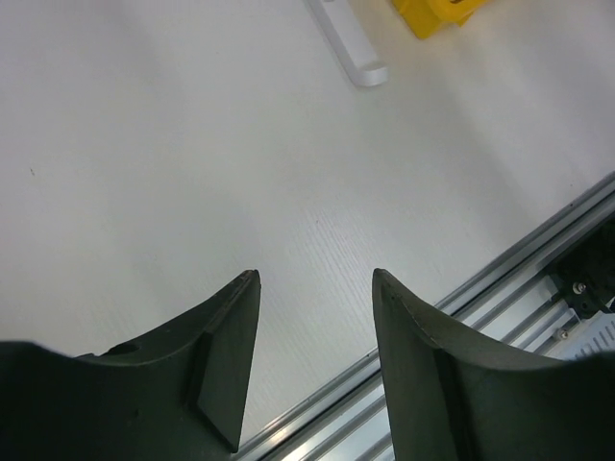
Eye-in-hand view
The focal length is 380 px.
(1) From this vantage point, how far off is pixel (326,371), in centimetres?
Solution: 33
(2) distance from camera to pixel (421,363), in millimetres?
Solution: 79
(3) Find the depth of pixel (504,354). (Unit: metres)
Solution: 0.07
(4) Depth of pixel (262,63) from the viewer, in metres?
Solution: 0.36
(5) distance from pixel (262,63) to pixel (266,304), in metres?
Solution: 0.23
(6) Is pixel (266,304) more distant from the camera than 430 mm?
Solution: nope
